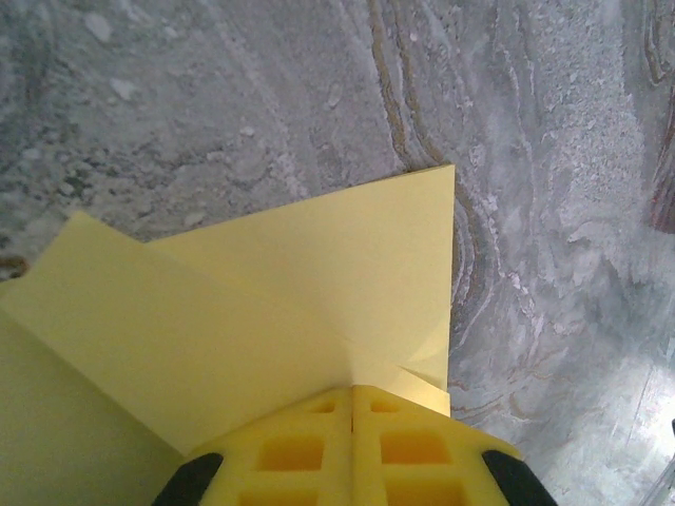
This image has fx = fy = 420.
left/right shift for the yellow paper at x=195, y=353: Left by 2.6 cm.
Up or down in image to aim the jaws at the yellow paper at x=195, y=353: Up.
